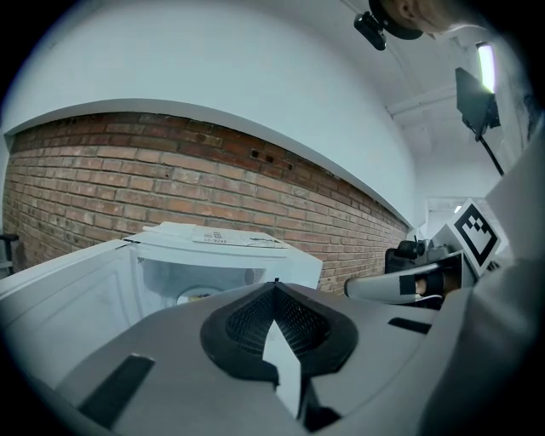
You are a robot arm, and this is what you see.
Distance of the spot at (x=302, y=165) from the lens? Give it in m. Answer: 0.67 meters
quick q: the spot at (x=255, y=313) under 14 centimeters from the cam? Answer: yes
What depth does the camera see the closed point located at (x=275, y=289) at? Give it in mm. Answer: 98 millimeters
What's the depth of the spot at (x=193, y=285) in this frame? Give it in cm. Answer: 40 centimeters
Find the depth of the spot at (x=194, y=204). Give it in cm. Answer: 47 centimeters
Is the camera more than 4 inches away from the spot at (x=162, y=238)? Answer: yes
